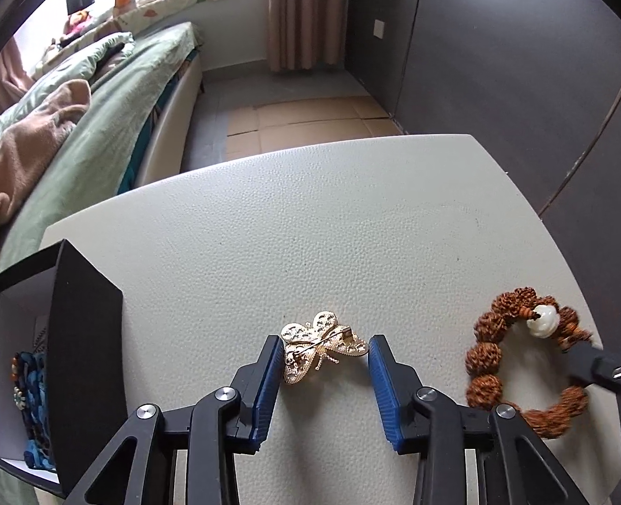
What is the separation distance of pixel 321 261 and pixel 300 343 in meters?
0.048

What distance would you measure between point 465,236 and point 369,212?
0.065m

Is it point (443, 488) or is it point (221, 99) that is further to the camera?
point (221, 99)

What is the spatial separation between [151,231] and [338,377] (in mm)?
148

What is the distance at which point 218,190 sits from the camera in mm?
179

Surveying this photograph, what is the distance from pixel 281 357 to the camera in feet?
0.358

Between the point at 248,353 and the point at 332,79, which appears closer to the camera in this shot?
the point at 248,353

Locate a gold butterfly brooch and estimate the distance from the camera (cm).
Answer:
(322, 347), 11.6 cm

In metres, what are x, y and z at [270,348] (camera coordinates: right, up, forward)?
(-0.016, -0.039, 0.104)

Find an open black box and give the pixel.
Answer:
[88, 341]

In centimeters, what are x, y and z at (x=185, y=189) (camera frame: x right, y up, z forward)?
(-9.2, 4.7, 18.1)

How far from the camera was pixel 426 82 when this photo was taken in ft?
2.340

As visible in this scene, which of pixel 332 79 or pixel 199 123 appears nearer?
pixel 199 123

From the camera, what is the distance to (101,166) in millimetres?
293

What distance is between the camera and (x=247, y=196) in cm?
17.5

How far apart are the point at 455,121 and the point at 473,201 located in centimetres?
66.2

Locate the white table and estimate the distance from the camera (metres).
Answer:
[322,230], 0.159 metres

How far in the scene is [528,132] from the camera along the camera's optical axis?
0.408 m

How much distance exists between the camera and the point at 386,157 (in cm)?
19.4

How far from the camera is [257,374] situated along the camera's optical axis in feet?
0.288
